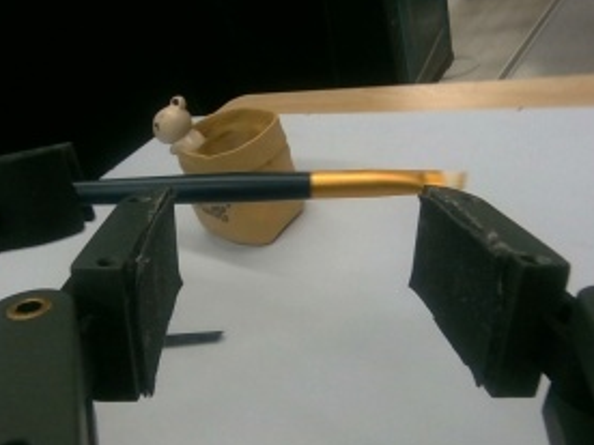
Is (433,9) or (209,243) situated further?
(433,9)

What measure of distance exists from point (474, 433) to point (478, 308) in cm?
13.4

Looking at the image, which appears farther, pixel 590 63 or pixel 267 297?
pixel 590 63

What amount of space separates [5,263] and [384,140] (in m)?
0.36

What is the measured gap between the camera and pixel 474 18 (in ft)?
8.91

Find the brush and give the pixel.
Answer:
(239, 188)

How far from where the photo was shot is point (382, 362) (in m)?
0.23

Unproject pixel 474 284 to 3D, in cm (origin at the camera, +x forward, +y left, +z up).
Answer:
(8.3, -3.1, -1.1)

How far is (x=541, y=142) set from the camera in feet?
1.10

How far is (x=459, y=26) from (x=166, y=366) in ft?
9.41

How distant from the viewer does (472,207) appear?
9.3 cm

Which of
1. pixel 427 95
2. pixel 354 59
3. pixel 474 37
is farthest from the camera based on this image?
pixel 474 37

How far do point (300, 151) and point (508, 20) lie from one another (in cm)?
256.6

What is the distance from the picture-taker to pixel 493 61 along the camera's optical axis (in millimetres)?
2174

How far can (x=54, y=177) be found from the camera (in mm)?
116

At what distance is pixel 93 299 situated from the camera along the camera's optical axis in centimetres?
7.2

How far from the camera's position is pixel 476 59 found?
225.0 centimetres

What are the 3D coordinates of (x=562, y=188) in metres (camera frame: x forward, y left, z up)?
(0.292, -0.159, 0.021)
